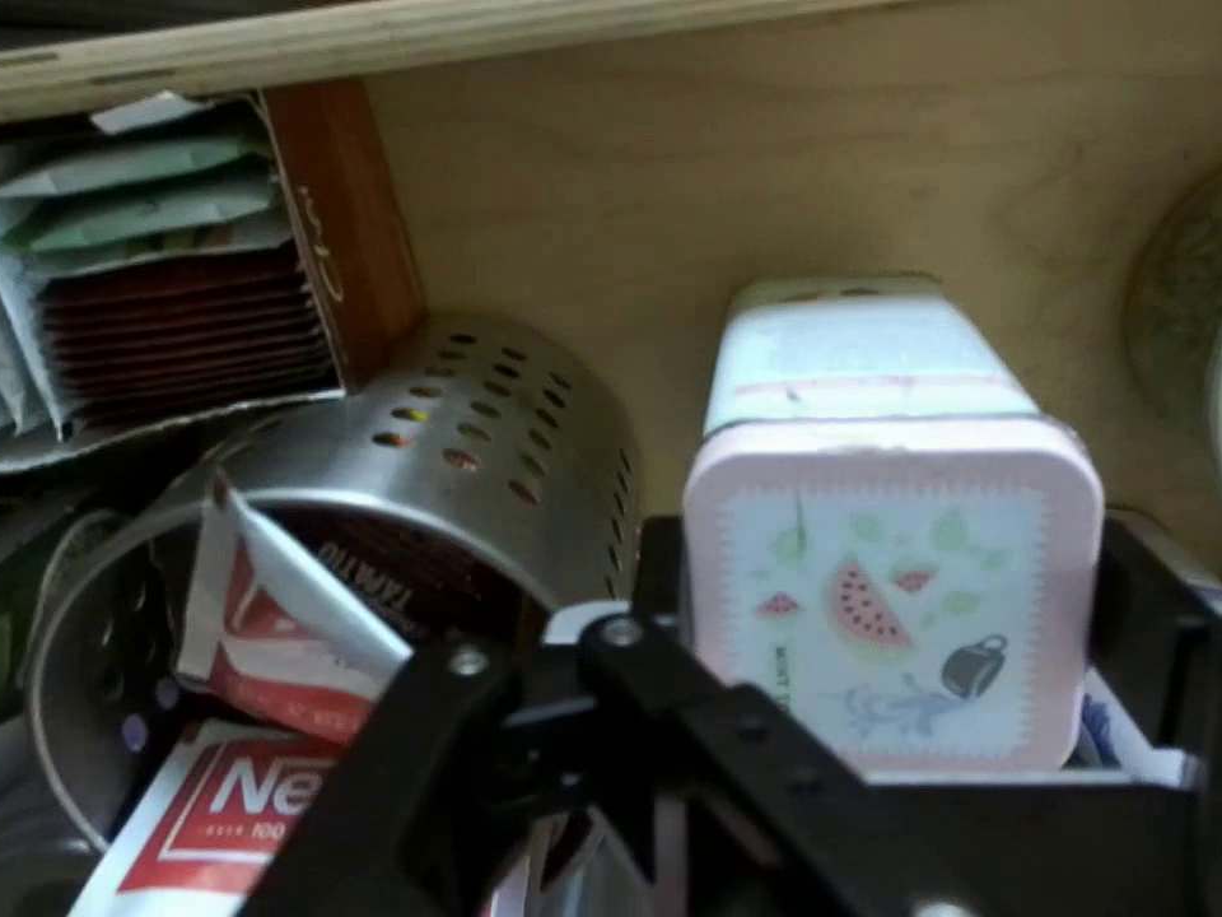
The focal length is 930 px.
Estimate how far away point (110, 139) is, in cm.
19.7
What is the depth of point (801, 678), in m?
0.154
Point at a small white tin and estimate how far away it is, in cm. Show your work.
Location: (895, 494)
Edge pixels: (686, 528), (1100, 528)
Apparent size = 1100 - 686 = 414 px
Real size: about 6.3 cm
Depth = focal length * real size / apparent size = 930 * 6.3 / 414 = 14.2 cm
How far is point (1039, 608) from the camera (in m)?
0.147
